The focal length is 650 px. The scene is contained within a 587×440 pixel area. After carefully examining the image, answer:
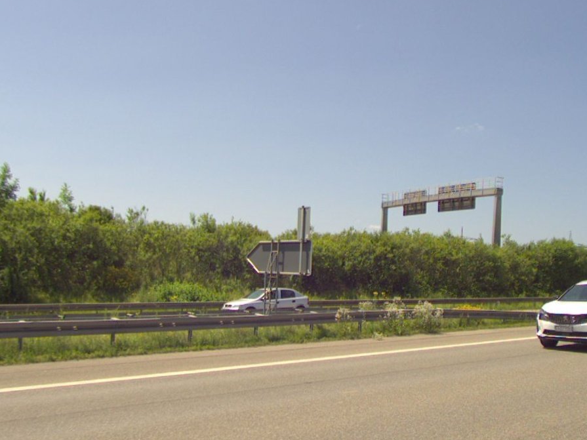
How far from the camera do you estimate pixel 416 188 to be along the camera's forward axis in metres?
72.5

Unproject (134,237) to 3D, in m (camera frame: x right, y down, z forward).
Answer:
(-8.72, 0.89, 35.36)

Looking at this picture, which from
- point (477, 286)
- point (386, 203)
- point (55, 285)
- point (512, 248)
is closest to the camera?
point (55, 285)

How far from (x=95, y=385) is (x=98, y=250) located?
1014 inches

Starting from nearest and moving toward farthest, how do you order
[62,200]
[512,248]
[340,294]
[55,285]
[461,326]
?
[461,326], [55,285], [62,200], [340,294], [512,248]

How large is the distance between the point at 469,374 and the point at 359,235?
115 feet

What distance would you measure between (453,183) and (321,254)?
3265cm

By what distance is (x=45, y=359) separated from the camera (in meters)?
11.7

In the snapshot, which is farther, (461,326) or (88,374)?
(461,326)

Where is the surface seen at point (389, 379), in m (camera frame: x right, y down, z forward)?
(1.49, 2.37, 9.98)

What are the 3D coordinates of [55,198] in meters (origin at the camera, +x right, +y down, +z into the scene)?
(-12.86, -1.13, 34.84)

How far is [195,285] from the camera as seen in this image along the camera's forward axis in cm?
3403

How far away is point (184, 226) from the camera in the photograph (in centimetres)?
4050

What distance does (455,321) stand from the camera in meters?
22.4

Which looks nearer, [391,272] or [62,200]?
[62,200]

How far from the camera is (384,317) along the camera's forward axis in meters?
19.2

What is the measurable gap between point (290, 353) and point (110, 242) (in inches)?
896

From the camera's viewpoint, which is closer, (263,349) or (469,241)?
(263,349)

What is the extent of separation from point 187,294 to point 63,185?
31.8ft

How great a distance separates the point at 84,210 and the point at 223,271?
8.95 meters

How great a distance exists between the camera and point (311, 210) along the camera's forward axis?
18276 millimetres

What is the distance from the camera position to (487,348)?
15.0m

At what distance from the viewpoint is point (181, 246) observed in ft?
123
